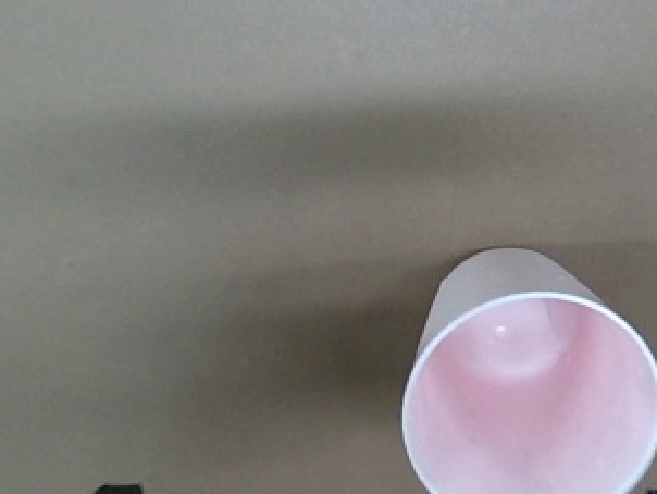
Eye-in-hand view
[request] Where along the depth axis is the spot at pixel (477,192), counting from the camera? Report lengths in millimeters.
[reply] 303 millimeters
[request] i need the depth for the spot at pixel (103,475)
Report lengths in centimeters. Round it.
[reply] 35 centimeters
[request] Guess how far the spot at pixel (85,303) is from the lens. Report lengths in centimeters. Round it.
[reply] 33 centimeters
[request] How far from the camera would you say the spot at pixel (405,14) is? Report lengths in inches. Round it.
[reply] 11 inches
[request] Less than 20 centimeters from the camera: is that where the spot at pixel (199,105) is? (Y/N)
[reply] N
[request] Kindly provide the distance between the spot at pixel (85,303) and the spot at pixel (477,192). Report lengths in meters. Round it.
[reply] 0.15 meters
